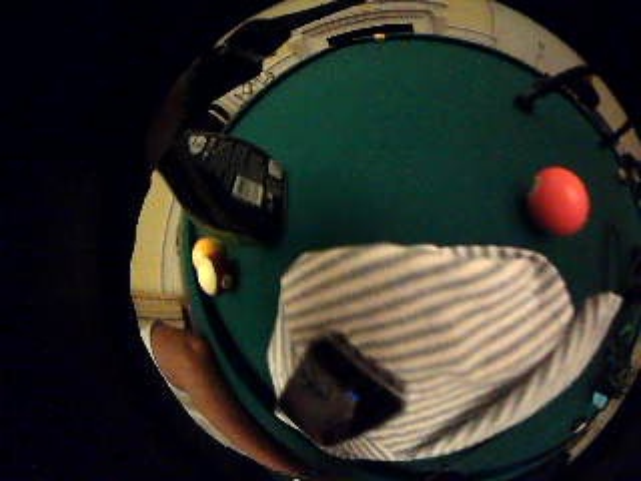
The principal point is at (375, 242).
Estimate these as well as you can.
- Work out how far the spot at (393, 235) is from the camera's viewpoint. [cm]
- 12.2 centimeters.
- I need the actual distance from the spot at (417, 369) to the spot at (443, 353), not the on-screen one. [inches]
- 0.8 inches.
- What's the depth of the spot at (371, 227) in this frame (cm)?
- 12.9 centimeters.
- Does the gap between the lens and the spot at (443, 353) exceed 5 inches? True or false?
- False.
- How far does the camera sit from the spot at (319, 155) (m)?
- 0.169 meters.
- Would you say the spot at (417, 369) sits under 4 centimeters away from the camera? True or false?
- False.
